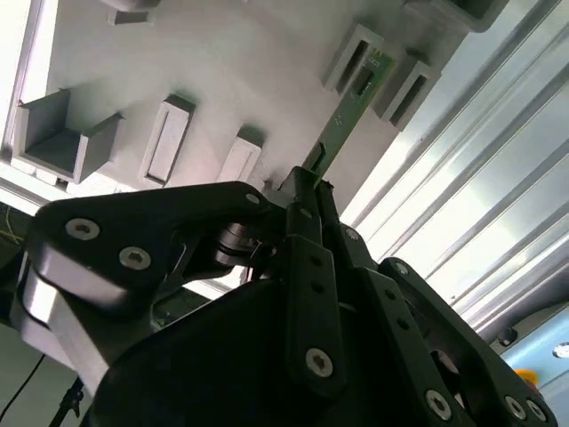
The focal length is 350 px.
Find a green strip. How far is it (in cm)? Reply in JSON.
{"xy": [372, 75], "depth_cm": 14.9}
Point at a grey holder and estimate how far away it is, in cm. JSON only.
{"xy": [68, 153], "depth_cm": 21.2}
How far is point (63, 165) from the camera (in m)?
0.204
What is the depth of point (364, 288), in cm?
9.4
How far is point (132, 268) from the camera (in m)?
0.069
